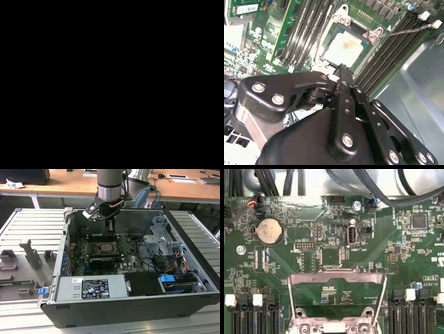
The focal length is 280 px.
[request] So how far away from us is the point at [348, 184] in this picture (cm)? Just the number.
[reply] 24.6
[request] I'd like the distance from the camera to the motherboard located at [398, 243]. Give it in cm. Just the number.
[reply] 22.9
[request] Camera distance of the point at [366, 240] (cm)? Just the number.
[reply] 22.8
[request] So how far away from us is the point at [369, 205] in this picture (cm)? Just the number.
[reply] 22.2
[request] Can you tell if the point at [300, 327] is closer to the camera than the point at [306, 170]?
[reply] yes
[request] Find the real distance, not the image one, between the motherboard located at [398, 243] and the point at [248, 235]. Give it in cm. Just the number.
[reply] 12.2
